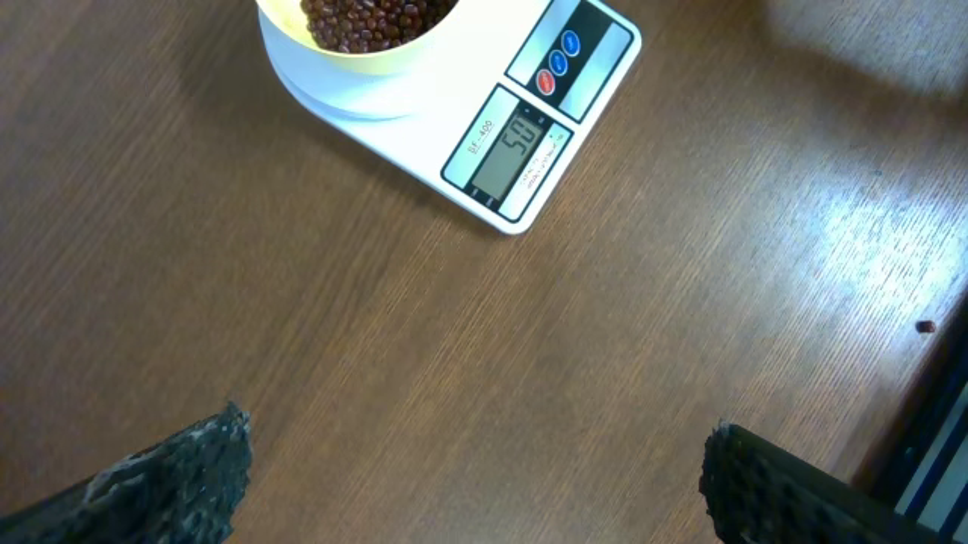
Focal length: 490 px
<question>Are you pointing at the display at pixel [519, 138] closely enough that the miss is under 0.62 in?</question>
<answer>No.</answer>
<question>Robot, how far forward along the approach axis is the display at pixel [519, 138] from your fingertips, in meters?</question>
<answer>0.232 m.</answer>
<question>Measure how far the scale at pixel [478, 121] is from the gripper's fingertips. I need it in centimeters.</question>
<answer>23.4 cm.</answer>
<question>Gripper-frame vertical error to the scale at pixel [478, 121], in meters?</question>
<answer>Up: 0.024 m.</answer>
